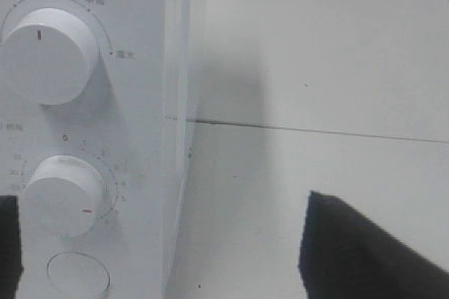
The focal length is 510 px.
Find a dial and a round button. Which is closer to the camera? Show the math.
Dial: pixel (63, 195), depth ≈ 23.6 cm
Round button: pixel (50, 51), depth ≈ 20.2 cm
Depths: 20.2 < 23.6
Answer: round button
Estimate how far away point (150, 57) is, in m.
0.21
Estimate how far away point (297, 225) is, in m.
0.39
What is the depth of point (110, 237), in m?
0.27
